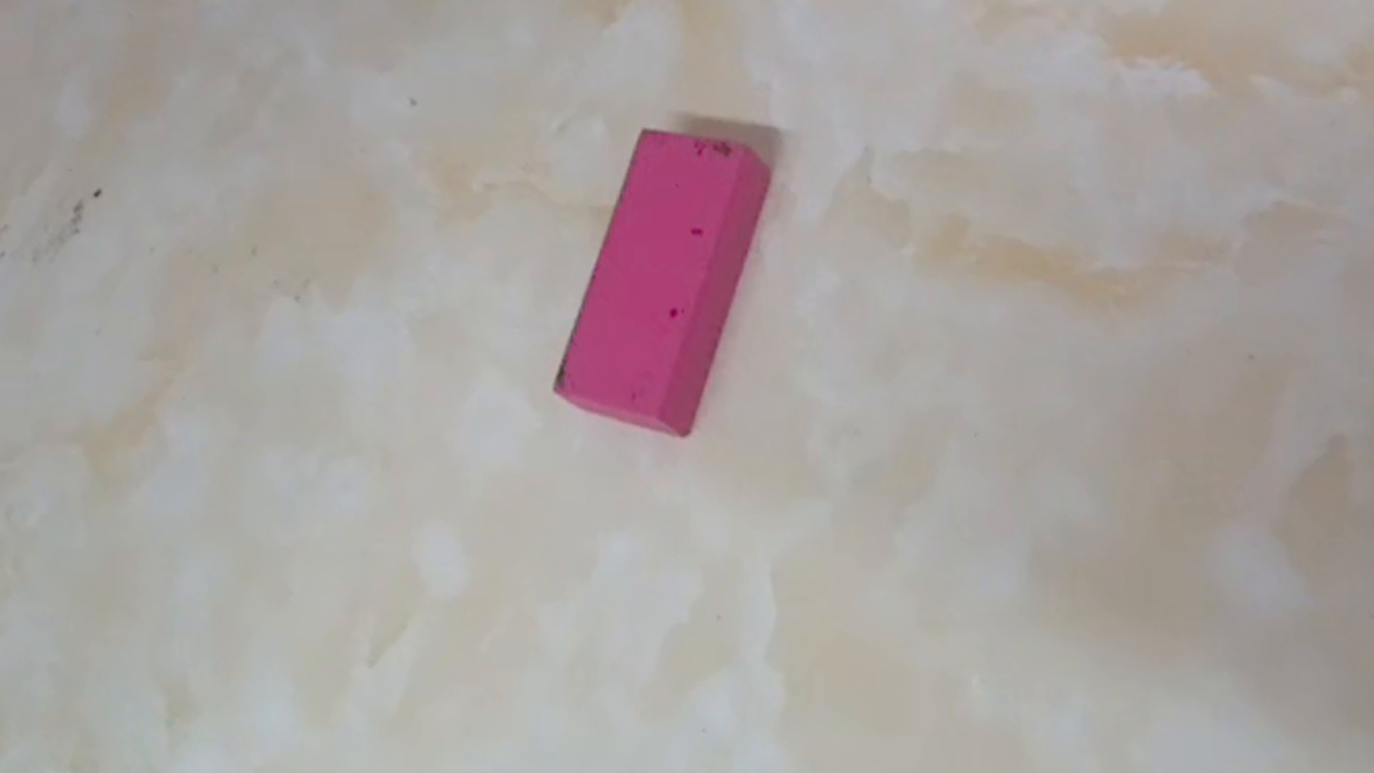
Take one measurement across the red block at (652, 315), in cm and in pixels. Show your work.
Physical size ~ 6.2 cm
Opposite edges: (618, 419), (712, 138)
Apparent size = sqrt((712 - 618)**2 + (419 - 138)**2) = 296 px
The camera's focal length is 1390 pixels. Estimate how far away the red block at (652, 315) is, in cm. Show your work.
Depth = focal length * physical size / apparent size = 1390 * 6.2 / 296 = 29.1 cm
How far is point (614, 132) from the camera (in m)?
0.34
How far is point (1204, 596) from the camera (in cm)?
24.7
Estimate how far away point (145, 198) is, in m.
0.40
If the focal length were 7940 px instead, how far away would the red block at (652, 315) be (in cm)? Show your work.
Depth = focal length * physical size / apparent size = 7940 * 6.2 / 296 = 166.3 cm
